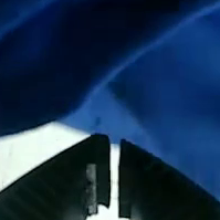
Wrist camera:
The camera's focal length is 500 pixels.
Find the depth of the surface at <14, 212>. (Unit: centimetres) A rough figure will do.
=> 11cm
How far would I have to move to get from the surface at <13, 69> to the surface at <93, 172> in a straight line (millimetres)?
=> 55mm
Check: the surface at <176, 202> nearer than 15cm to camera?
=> Yes
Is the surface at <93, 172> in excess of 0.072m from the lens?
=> Yes
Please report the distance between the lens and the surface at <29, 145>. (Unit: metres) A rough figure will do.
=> 0.19m
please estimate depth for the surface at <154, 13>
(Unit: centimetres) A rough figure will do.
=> 15cm
